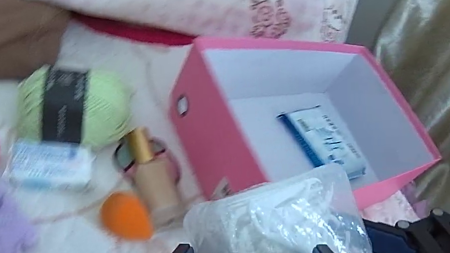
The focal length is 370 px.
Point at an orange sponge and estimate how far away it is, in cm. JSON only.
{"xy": [123, 213], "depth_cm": 32.0}
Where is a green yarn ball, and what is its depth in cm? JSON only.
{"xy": [107, 105], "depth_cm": 32.9}
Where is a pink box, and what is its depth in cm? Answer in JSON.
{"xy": [226, 132], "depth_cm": 33.7}
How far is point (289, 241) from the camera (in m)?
0.157
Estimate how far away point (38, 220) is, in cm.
30.2
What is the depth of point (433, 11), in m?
0.736
